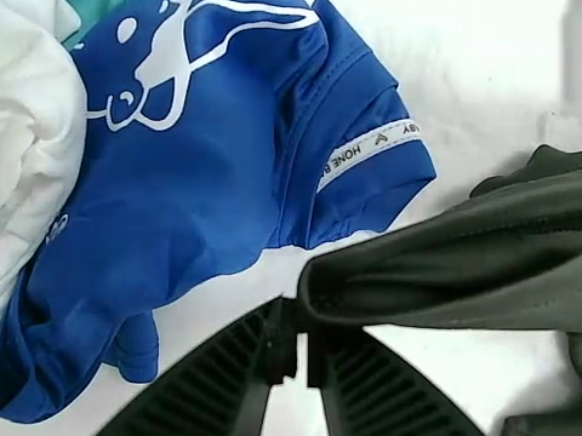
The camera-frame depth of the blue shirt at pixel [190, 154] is 20.1 cm.
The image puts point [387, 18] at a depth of 25.1 cm.
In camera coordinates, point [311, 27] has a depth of 22.4 cm.
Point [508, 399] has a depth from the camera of 25.0 cm.
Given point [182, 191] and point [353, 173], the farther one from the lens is point [353, 173].
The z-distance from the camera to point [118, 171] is 20.9 cm.
